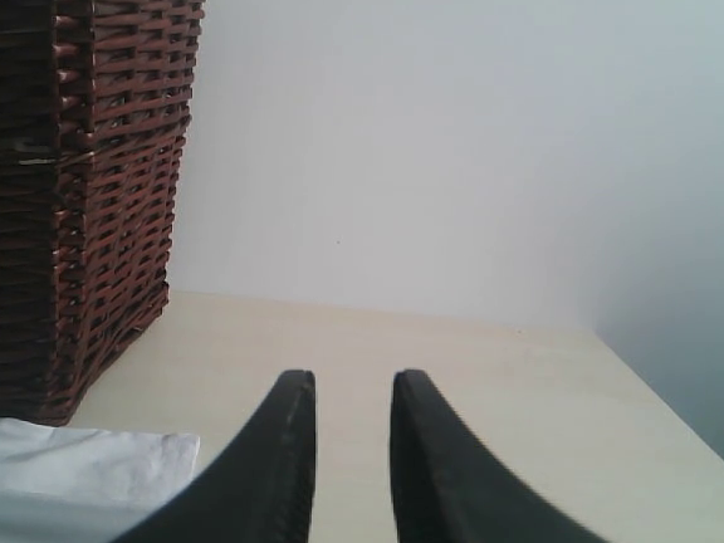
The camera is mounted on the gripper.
distance point [534, 27] to the shirt seen at [63, 466]: 21 inches
straight-line distance point [450, 513] to point [190, 360]: 20 inches
farther item, point [337, 199] vs the shirt seen at [63, 466]: Point [337, 199]
point [190, 360] camera distance: 22 inches
camera-to-point [331, 165] distance: 25 inches
